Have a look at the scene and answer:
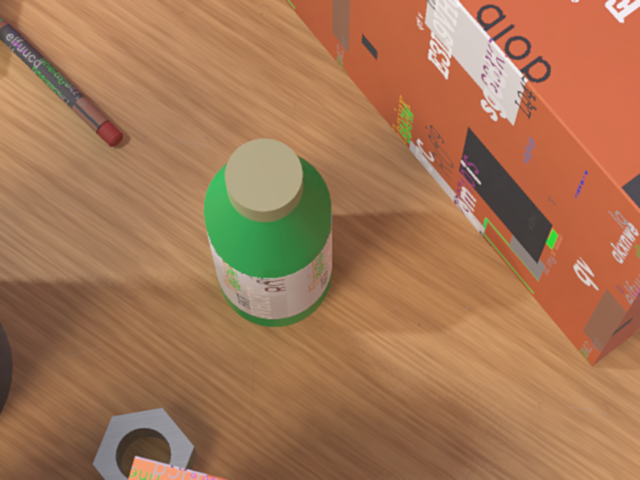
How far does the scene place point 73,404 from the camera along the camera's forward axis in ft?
2.422

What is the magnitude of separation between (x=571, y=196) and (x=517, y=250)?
0.106 metres

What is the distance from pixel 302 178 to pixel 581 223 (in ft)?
0.359

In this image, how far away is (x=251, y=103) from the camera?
0.783 metres

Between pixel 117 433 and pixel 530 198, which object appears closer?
pixel 530 198

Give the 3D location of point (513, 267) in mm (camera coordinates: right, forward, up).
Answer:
(89, 749, -13)

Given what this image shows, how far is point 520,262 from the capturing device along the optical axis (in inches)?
28.92

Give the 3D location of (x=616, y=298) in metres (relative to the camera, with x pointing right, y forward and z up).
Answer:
(0.118, 0.653, -0.023)

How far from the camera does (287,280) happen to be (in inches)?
26.80

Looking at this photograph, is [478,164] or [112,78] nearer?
[478,164]

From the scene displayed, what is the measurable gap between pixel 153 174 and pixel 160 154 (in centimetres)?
1.1

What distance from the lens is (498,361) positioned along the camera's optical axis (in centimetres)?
74.3

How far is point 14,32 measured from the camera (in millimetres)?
786

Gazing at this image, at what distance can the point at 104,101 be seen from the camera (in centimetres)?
78.4

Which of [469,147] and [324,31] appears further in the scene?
[324,31]

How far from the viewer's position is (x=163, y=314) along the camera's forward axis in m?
0.751

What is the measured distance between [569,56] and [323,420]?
224 mm
